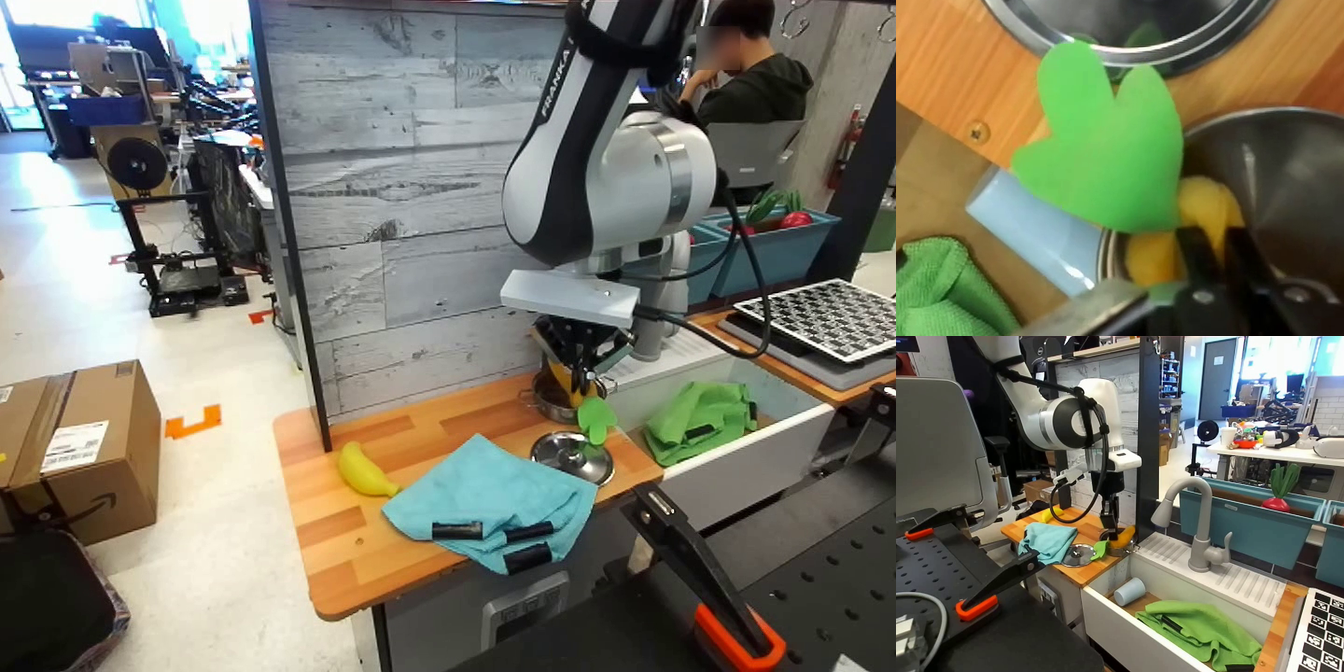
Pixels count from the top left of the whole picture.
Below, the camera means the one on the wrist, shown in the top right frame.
Give an estimate of the distance between the steel pot at pixel <1329, 184> and the spot at <1034, 279>.
Options: 33.8 centimeters | 19.0 centimeters | 6.0 centimeters | 10.7 centimeters
19.0 centimeters
Find the distance between the steel pot at pixel <1329, 184> and the camera.
Options: 45.1 centimeters | 17.8 centimeters | 11.2 centimeters | 28.3 centimeters
17.8 centimeters
Report the point-to-point distance between the spot at <1340, 318> and the spot at <1227, 215>.
Options: 5.7 centimeters | 3.3 centimeters | 1.9 centimeters
5.7 centimeters
